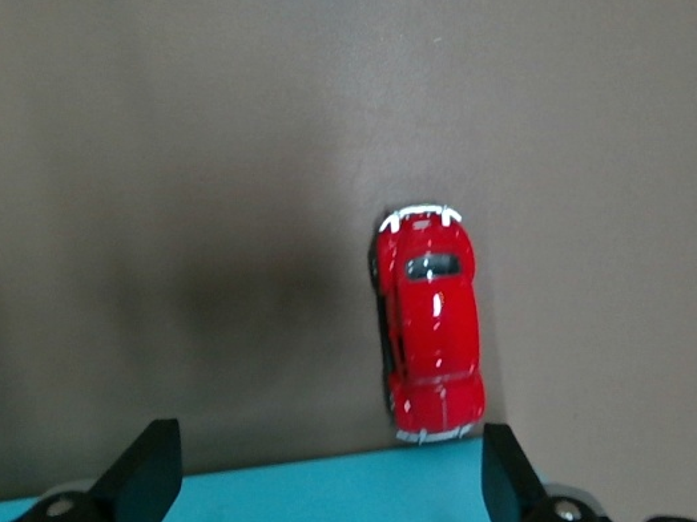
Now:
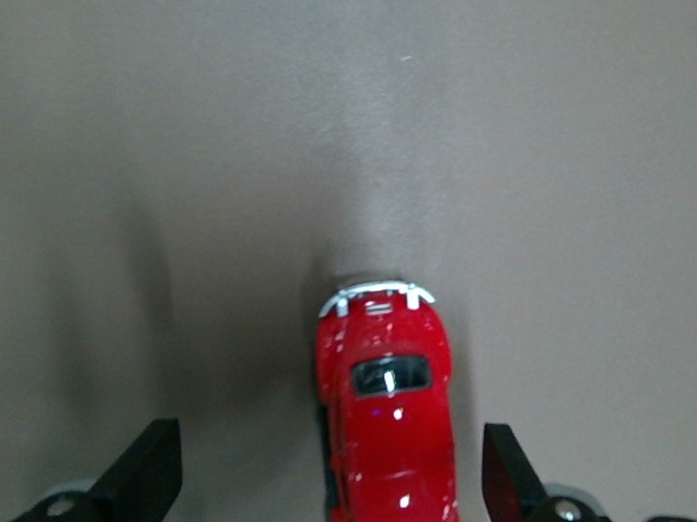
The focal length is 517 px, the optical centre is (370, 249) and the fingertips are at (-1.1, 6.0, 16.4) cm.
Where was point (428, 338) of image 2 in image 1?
[458, 245]
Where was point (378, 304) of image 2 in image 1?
[420, 221]
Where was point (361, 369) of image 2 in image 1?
[410, 268]
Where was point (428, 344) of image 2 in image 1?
[458, 250]
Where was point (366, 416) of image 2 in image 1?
[414, 299]
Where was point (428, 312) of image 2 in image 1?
[457, 227]
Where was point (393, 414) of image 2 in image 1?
[433, 298]
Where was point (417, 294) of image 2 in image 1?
[448, 214]
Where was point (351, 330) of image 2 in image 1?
[402, 239]
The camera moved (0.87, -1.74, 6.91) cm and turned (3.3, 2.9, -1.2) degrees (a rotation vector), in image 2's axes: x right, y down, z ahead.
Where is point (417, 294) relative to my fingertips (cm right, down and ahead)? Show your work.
Match in image 1: (448, 214)
Lens distortion: small
Without the rotation = (448, 214) rotated by (-3.3, -2.9, 1.2) degrees = (422, 245)
Parallax in y = 245 − 294 = -49 px
Pixels from centre = 245 − 249 = -4 px
Depth = (focal length × move down − pixels from centre × move ahead) / parallax = (517 × (-1.74) − (-4) × 6.91) / (-49) = (-899.58 − (-27.64)) / (-49) = -871.94 / (-49) = 17.8 cm
Right of the camera = (x − centre x) × depth / focal length = (417 − 370) × 17.8 / 517 = 1.6 cm
Down from the camera = (y − centre y) × depth / focal length = (294 − 249) × 17.8 / 517 = 1.5 cm
Offset = (right, down, depth) − fingertips = (1.6, 1.5, 17.8) − (-1.1, 6.0, 16.4) = (2.7, -4.5, 1.4) cm
Between the fingers? no
